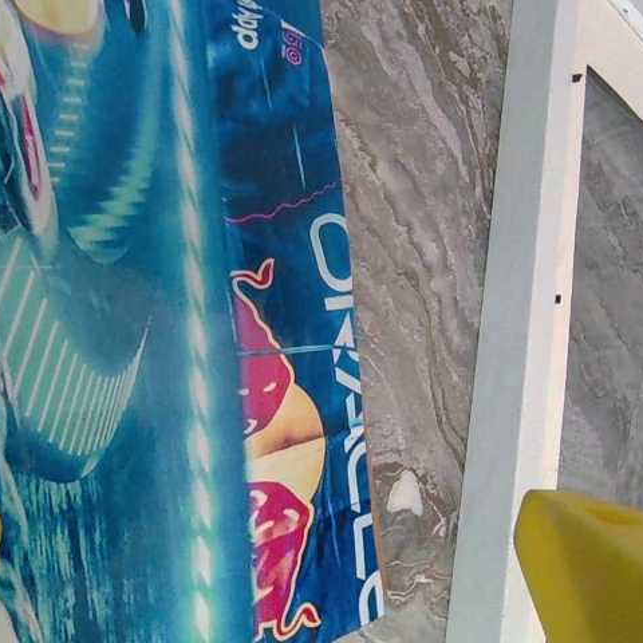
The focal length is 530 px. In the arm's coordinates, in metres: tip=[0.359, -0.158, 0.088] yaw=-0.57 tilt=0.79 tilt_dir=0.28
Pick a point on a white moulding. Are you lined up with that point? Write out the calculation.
White moulding: at (619, 39)
Spot straight below the gripper: (121, 468)
Offset right in the image ≈ 0.313 m
Offset up in the image ≈ 0.243 m
Image right, in the arm's axes = (cos(yaw), sin(yaw)) = (cos(-0.57), sin(-0.57)) = (0.842, -0.540)
Image up, in the arm's axes = (-sin(yaw), cos(yaw)) = (0.540, 0.842)
Move = offset right · image right + offset up · image up = 0.313 · (0.842, -0.540) + 0.243 · (0.540, 0.842) = (0.395, 0.036) m
Goal = tip + move = (0.359, -0.158) + (0.395, 0.036) = (0.754, -0.122) m
Length of the move = √(0.395² + 0.036²) = 0.397 m
Lined up (within 0.02 m)? 0.397 ≥ 0.02, so no
